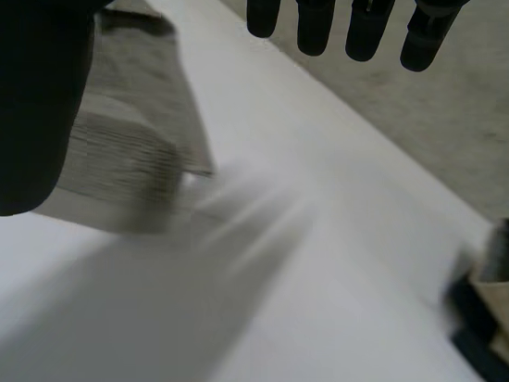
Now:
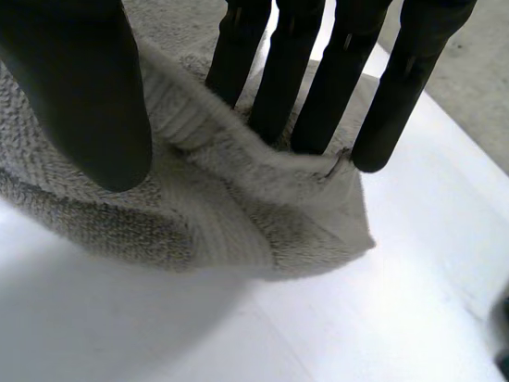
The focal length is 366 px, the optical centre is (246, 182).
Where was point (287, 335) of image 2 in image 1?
[282, 342]
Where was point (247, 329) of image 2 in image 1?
[250, 342]
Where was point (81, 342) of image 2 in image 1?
[123, 372]
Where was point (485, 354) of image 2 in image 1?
[441, 334]
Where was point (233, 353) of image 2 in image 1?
[243, 363]
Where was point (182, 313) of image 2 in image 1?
[197, 337]
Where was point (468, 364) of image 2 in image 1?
[429, 344]
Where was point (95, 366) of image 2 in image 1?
out of view
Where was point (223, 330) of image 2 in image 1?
[232, 346]
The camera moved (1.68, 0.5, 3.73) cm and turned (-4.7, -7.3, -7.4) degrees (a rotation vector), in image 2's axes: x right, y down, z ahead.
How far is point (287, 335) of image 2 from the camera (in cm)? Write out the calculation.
Match in image 1: (282, 342)
Lens distortion: small
Corrected for the turn = (282, 342) rotated by (4.7, 7.3, 7.4) degrees = (309, 316)
Parallax in x = 309 − 287 = 22 px
Pixels from centre = 309 − 246 = 63 px
Depth = (focal length × move right − pixels from centre × move ahead) / parallax = (366 × 1.68 − 63 × 3.73) / 22 = (614.88 − 234.99) / 22 = 379.89 / 22 = 17.3 cm
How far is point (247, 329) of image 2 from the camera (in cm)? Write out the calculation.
Match in image 1: (250, 342)
Lens distortion: small
Corrected for the turn = (250, 342) rotated by (4.7, 7.3, 7.4) degrees = (278, 310)
Parallax in x = 278 − 247 = 31 px
Pixels from centre = 278 − 246 = 32 px
Depth = (focal length × move right − pixels from centre × move ahead) / parallax = (366 × 1.68 − 32 × 3.73) / 31 = (614.88 − 119.36) / 31 = 495.52 / 31 = 16.0 cm
